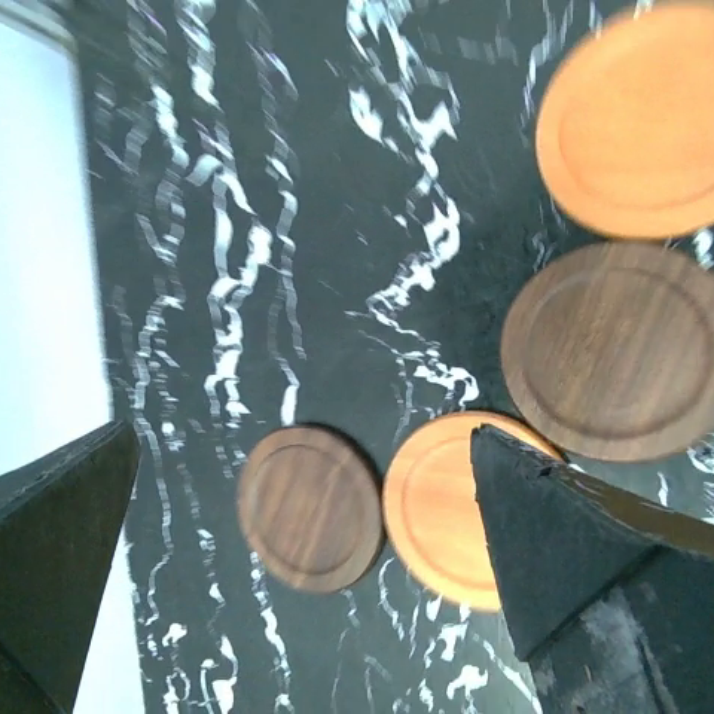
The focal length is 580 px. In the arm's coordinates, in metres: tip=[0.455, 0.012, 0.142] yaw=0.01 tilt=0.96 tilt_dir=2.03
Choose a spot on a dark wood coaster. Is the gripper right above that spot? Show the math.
Dark wood coaster: at (624, 345)
Spot straight below the gripper: (462, 396)
Offset right in the image: about 0.066 m
Offset up in the image: about 0.024 m
Image right, in the arm's axes = (cos(yaw), sin(yaw)) = (cos(0.01), sin(0.01)) = (1.000, 0.010)
Image up, in the arm's axes = (-sin(yaw), cos(yaw)) = (-0.010, 1.000)
Move = offset right * image right + offset up * image up = 0.066 * (1.000, 0.010) + 0.024 * (-0.010, 1.000) = (0.066, 0.025) m
Target = tip + move = (0.455, 0.012) + (0.066, 0.025) = (0.521, 0.037) m
Length of the move = sqrt(0.066^2 + 0.025^2) = 0.071 m
Lined up (within 0.02 m)? 0.071 >= 0.02, so no
